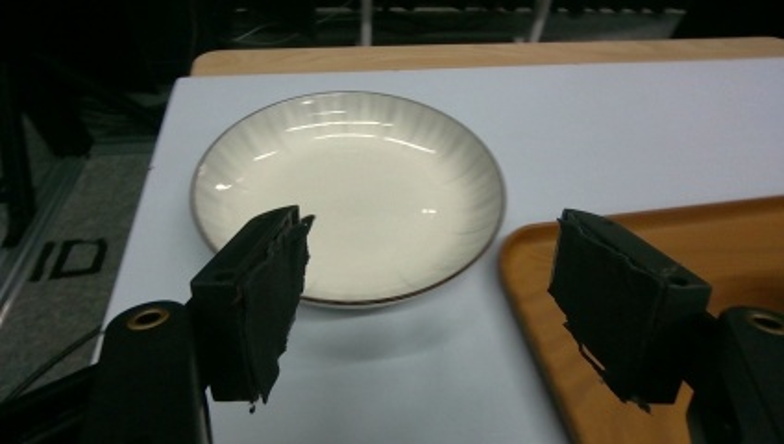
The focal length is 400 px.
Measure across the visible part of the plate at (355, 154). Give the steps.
True size ≈ 17.5 cm
Opposite edges: (193, 198), (503, 198)
Apparent size = 503 - 193 = 310 px
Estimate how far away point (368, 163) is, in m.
0.286
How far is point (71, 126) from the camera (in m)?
1.145
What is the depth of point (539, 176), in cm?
29.6
